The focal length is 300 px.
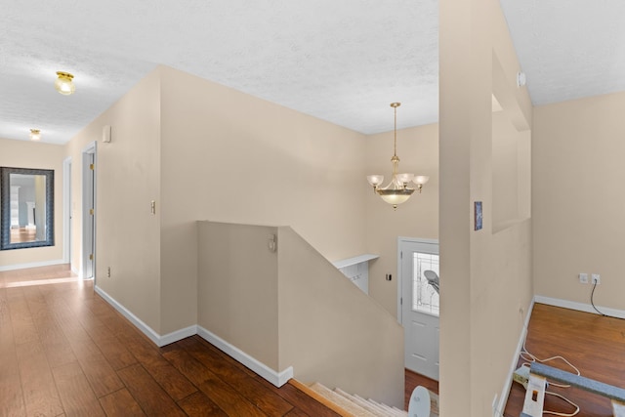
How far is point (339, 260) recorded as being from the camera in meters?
4.97

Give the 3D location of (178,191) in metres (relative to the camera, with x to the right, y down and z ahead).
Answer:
(-1.24, -0.15, 2.73)

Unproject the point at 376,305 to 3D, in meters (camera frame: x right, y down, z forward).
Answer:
(0.66, 0.99, 3.05)

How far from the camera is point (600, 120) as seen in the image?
11.9ft

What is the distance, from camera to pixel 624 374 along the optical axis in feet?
7.75

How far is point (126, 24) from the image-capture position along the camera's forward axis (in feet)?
6.91

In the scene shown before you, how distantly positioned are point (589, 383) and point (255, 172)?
3409 millimetres

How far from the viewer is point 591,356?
2643mm

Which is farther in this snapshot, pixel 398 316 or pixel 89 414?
pixel 398 316

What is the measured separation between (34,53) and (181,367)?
2831 millimetres

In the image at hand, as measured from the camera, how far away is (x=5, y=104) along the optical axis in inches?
141

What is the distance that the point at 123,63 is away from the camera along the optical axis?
104 inches

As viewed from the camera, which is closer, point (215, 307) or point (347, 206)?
point (215, 307)

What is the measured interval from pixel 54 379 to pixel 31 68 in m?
2.67

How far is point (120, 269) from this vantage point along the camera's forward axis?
3.33 m

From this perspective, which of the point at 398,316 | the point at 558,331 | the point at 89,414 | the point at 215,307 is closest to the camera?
the point at 89,414

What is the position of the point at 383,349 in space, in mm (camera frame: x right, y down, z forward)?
(738, 1466, 3098)

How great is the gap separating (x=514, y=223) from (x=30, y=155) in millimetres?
7822

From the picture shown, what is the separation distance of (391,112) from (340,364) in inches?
129

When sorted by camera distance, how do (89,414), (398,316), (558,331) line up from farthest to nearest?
(398,316), (558,331), (89,414)

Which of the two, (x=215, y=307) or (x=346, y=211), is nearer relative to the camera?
(x=215, y=307)

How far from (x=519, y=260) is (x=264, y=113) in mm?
3135

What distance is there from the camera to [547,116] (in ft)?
13.0
